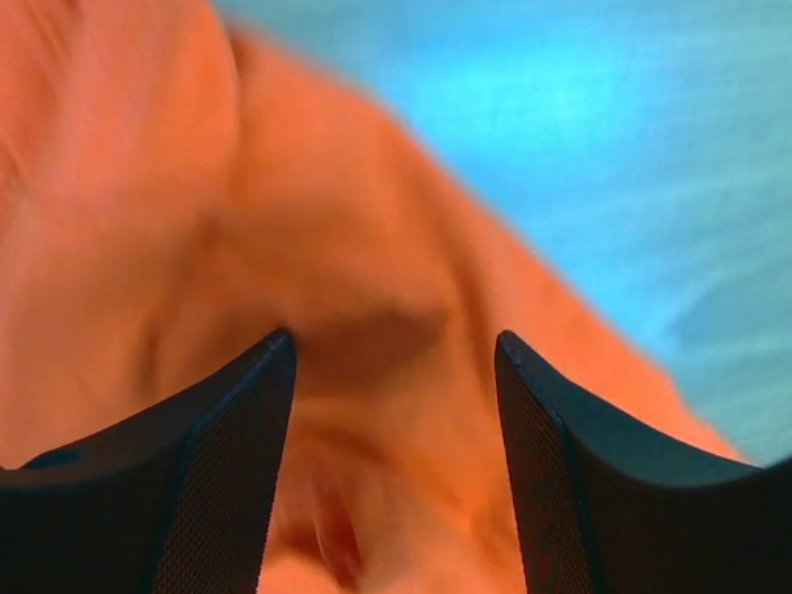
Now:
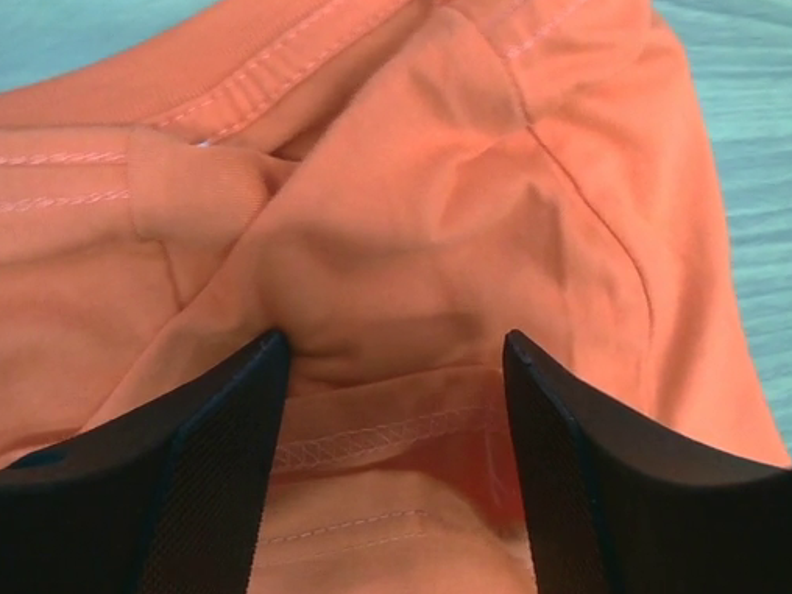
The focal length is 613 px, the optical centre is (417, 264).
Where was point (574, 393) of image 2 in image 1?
on the gripper
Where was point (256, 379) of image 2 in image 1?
on the gripper
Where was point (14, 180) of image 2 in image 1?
out of view
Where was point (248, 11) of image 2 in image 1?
out of view
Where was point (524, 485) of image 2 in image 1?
on the gripper
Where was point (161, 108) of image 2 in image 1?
out of view
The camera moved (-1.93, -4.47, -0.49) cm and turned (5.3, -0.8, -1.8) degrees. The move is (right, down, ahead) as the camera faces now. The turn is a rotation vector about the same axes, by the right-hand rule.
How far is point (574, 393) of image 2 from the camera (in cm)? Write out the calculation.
Match in image 1: it moves with the camera, so can't triangulate
Depth by eye ≈ 10.0 cm
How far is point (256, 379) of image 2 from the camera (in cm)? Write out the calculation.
Match in image 1: it moves with the camera, so can't triangulate
Depth by eye ≈ 11.8 cm
